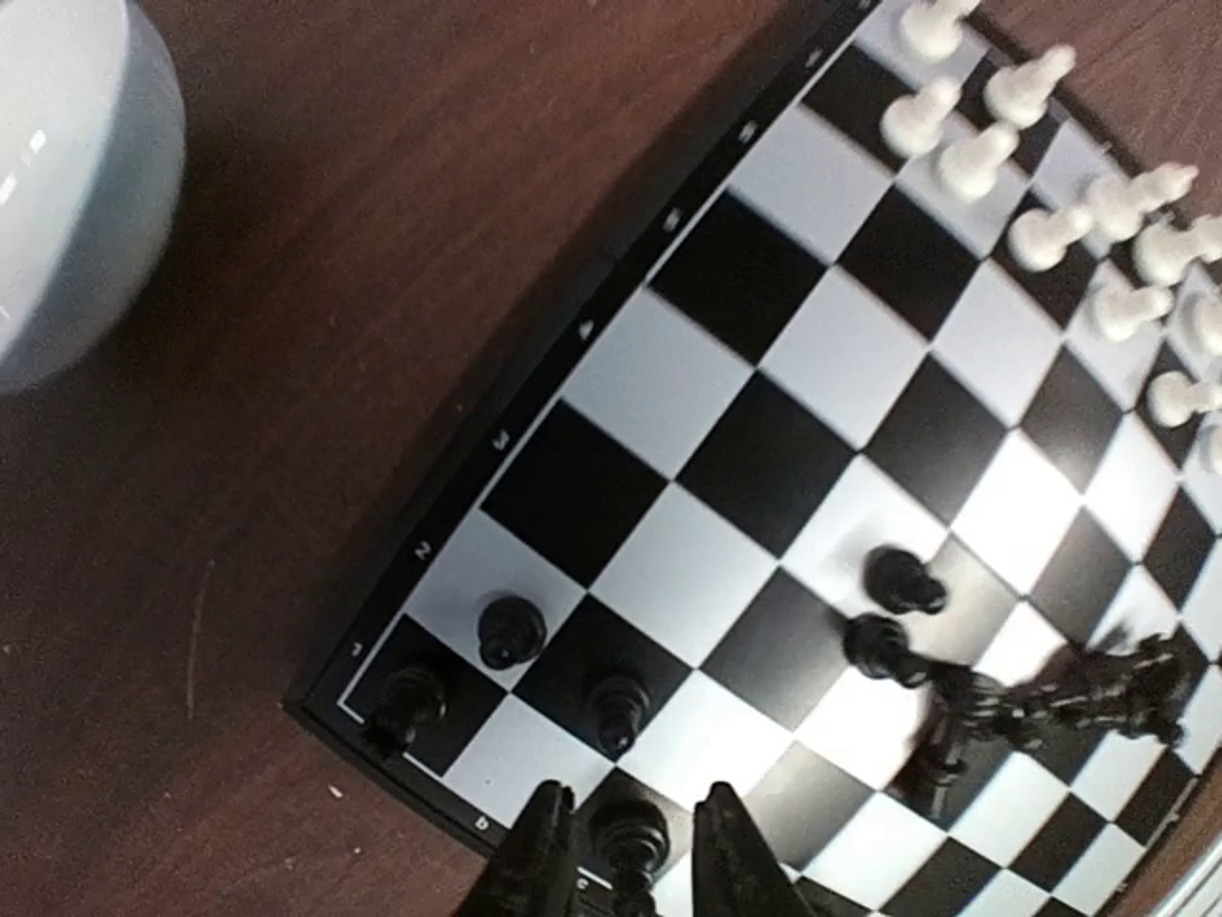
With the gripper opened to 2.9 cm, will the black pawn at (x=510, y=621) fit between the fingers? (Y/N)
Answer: Y.
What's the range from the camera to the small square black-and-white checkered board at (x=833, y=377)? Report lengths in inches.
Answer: Approx. 5.7 in.
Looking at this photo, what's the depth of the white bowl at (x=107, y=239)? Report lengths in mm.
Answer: Approx. 106 mm.
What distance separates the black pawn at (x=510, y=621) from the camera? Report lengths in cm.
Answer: Approx. 14.0 cm.
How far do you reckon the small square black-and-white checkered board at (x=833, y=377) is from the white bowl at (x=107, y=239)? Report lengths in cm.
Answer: Approx. 17.3 cm.
